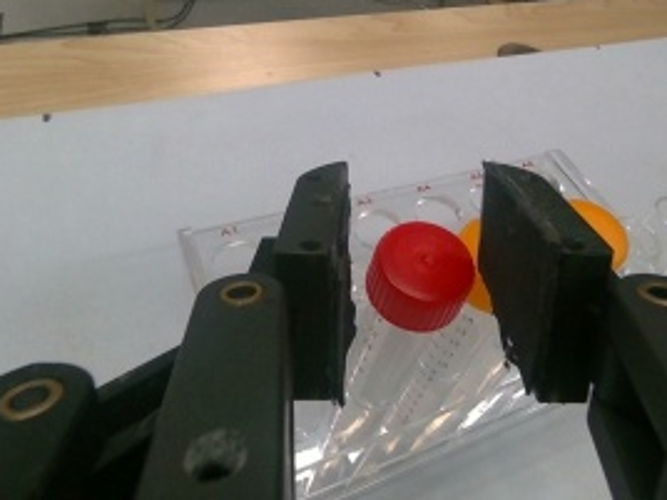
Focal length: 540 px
How wide does the red cap at (421, 269) measure?
=> About 1.7 cm.
What depth would a depth sensor at the camera report for the red cap at (421, 269)?
=> About 9.3 cm.
